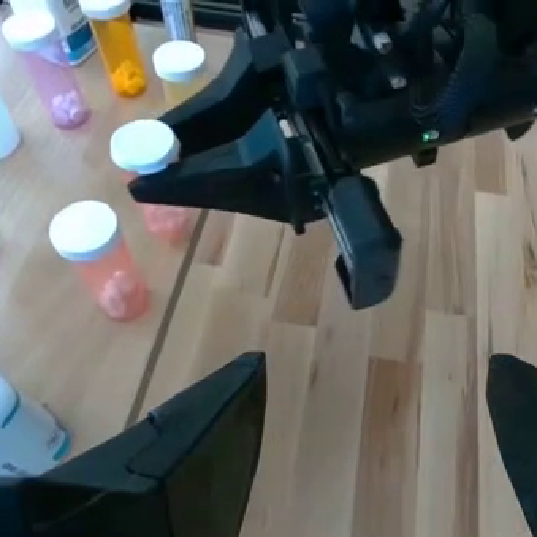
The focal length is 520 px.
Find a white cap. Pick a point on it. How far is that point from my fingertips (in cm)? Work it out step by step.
Where the fingertips would meet: at (388, 379), depth ≈ 11.0 cm
White cap: at (86, 222), depth ≈ 20.6 cm
Ahead = object depth - fingertip depth = 20.6 - 11.0 = 9.6 cm
Right of the fingertips ≈ -11.3 cm
Down from the fingertips ≈ -4.6 cm
Straight-line distance = √(ahead² + right² + down²) = √(9.6² + (-11.3)² + (-4.6)²) = 15.5 cm
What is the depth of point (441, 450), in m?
0.379
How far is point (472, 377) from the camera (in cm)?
41.0
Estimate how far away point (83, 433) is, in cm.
22.4
